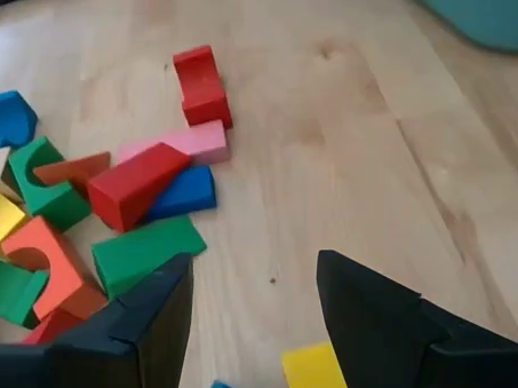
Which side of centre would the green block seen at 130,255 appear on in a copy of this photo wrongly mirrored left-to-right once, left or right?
right
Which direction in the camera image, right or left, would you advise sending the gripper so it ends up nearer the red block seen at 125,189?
left
